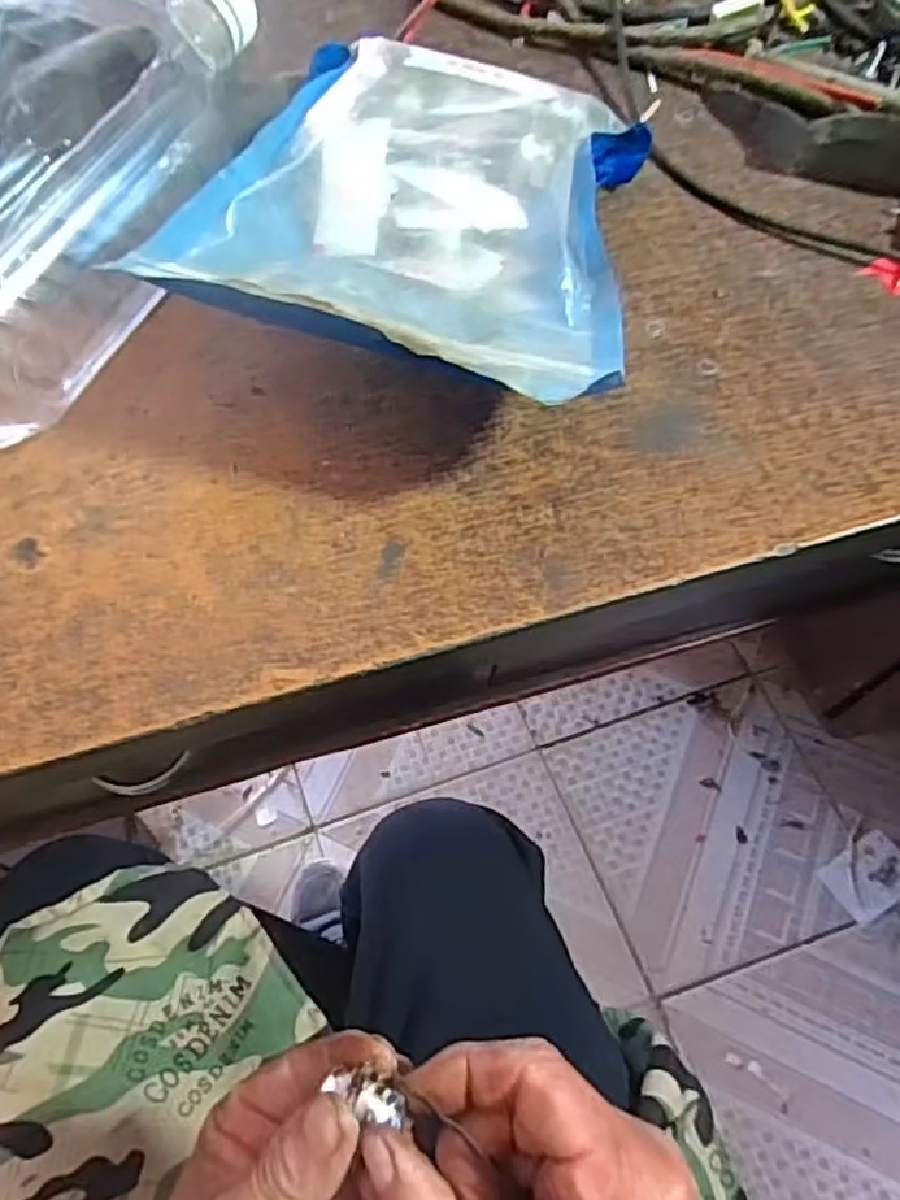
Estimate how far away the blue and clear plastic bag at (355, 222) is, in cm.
28.8
